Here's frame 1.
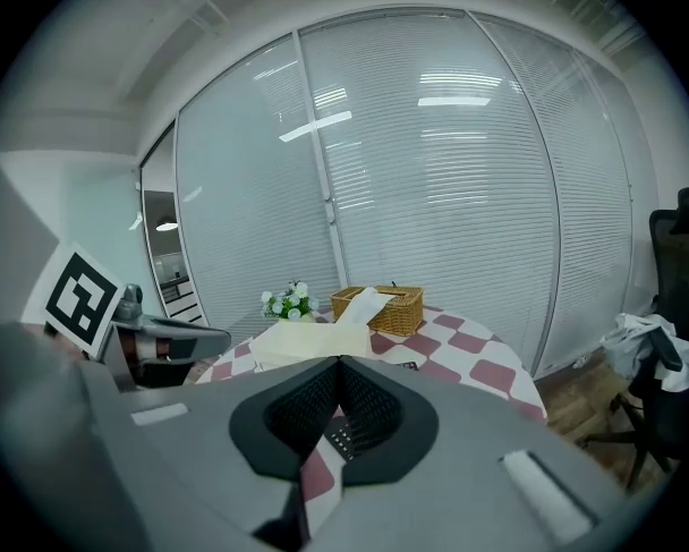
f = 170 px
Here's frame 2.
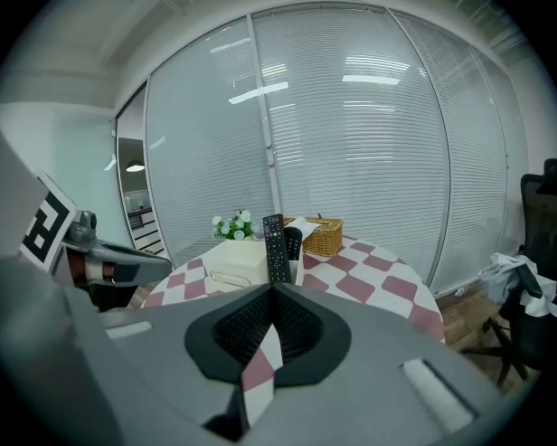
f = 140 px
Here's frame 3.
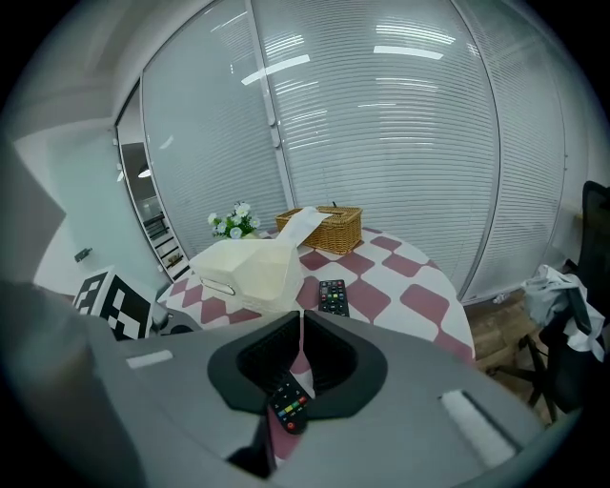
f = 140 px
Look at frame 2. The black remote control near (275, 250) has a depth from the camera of 0.29 m.
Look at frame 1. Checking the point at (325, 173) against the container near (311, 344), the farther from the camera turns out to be the point at (325, 173).
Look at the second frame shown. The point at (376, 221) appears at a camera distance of 0.65 m.
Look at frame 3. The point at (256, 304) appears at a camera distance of 0.24 m.
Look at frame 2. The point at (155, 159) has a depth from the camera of 0.81 m.
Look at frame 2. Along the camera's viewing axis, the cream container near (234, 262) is 0.28 m out.
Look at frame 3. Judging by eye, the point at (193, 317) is 0.26 m from the camera.
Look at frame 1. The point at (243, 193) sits 0.75 m from the camera.
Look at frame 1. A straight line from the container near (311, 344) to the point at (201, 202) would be 1.12 m long.
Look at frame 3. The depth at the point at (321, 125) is 0.48 m.
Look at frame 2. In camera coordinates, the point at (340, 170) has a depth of 0.62 m.
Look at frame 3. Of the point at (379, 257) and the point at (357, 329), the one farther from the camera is the point at (379, 257).
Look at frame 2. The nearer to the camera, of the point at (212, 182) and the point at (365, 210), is the point at (365, 210).
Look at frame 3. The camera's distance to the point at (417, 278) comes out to 0.25 m.
